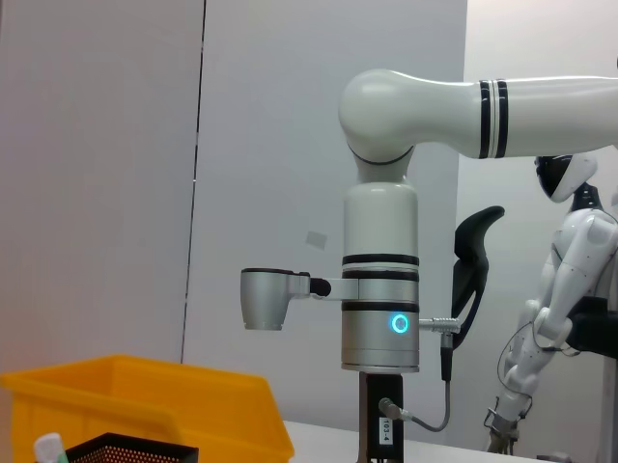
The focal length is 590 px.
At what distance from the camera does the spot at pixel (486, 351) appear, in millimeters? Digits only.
2432
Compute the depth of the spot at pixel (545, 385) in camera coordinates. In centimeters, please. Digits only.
221.9
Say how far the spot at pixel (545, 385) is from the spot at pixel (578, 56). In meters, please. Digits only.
1.292
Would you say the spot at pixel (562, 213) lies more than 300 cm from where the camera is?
Nope.
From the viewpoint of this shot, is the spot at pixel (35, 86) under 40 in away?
Yep.
